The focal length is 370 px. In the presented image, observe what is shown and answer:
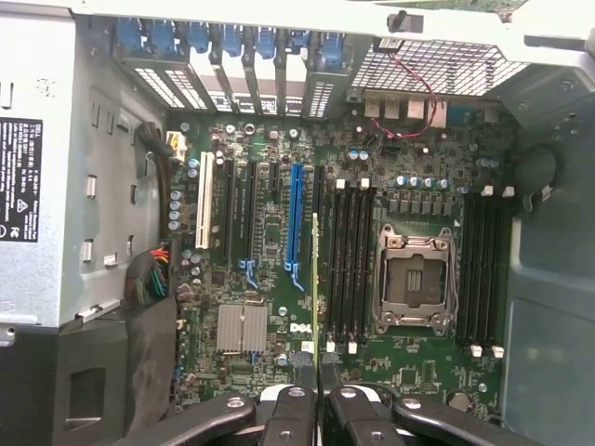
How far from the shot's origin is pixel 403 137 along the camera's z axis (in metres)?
0.343

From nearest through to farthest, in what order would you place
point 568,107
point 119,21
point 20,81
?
point 20,81 < point 119,21 < point 568,107

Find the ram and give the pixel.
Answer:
[316, 280]

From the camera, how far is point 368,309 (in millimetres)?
342

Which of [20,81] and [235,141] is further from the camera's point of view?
[235,141]

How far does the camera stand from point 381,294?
0.342m

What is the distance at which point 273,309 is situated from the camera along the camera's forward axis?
34.2cm

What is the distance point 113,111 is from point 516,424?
41.7cm

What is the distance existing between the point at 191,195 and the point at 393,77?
20.0 cm

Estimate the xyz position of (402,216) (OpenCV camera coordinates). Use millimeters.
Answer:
(99, -10, 345)

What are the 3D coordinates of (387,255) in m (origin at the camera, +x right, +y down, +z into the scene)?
(0.083, 0.026, 0.336)

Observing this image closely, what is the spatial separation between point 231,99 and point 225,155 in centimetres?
5.5

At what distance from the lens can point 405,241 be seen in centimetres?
34.1

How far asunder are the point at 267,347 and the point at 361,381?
9.5 centimetres

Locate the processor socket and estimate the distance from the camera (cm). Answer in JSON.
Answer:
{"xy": [414, 280], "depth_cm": 34.3}

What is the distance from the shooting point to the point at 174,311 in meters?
0.308

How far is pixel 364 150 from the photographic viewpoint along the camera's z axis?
0.343 m

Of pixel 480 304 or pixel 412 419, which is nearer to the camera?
pixel 412 419

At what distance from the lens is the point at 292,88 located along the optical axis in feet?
0.877
